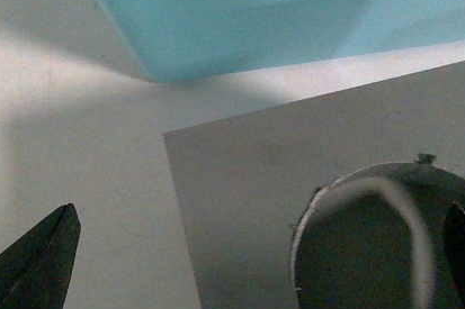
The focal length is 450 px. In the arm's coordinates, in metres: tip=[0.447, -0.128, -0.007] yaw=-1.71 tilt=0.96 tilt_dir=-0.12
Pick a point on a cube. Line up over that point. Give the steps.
Cube: at (246, 199)
Where the gripper would land: (250, 209)
Error right in the image ~ -0.001 m
Error up in the image ~ 0.001 m
Image right, in the arm's axes = (cos(yaw), sin(yaw)) = (cos(-1.71), sin(-1.71)) = (-0.139, -0.990)
Image up, in the arm's axes = (-sin(yaw), cos(yaw)) = (0.990, -0.139)
Move = error right * image right + error up * image up = -0.001 * (-0.139, -0.990) + 0.001 * (0.990, -0.139) = (0.001, 0.001) m
Target = tip + move = (0.447, -0.128) + (0.001, 0.001) = (0.448, -0.127) m
Length of the move = sqrt(0.001**2 + 0.001**2) = 0.001 m
Lined up before the move (within 0.02 m)? 0.001 < 0.02, so yes
